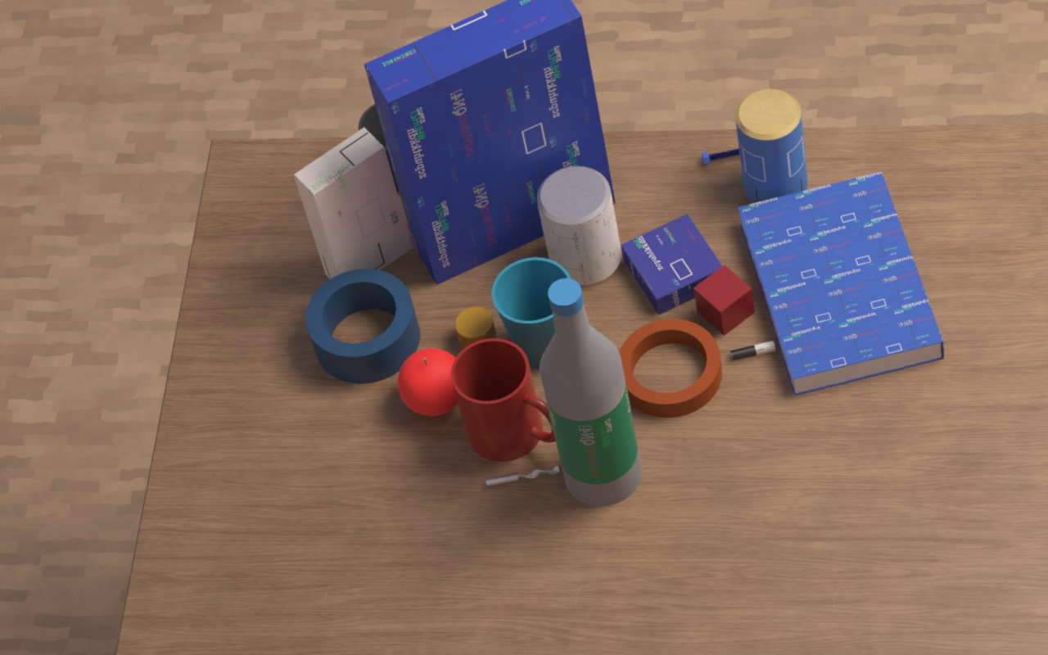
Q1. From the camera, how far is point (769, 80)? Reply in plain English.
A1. It's about 4.10 m away.

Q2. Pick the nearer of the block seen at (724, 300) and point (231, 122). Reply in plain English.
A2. The block seen at (724, 300), it seems.

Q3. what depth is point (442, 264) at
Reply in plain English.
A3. Its depth is about 2.99 m.

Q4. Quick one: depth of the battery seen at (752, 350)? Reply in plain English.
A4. I'd estimate 2.90 m.

